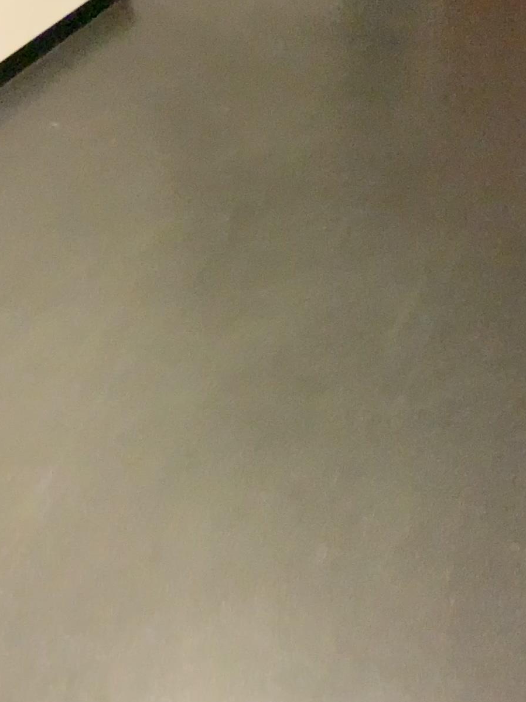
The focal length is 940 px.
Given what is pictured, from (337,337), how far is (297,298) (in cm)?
15

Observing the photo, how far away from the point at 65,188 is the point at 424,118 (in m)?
0.96

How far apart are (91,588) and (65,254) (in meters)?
0.88

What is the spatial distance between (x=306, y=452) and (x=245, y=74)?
4.59 feet

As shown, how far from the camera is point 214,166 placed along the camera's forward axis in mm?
2380

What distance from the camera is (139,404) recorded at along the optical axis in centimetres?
184

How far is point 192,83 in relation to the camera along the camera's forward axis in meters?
2.68

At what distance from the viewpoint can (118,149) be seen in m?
2.46

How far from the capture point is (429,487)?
1642 millimetres

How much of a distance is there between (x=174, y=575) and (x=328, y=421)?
41 cm

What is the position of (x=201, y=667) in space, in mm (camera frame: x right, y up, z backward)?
(-91, -474, -1447)

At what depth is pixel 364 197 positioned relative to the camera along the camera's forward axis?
7.36 feet

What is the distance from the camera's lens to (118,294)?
2065 millimetres

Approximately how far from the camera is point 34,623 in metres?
1.53

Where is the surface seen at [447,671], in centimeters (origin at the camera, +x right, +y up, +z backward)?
(27, -47, -140)

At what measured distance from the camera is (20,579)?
1584 mm

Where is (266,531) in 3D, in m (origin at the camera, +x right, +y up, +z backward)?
(0.01, -0.30, -1.61)
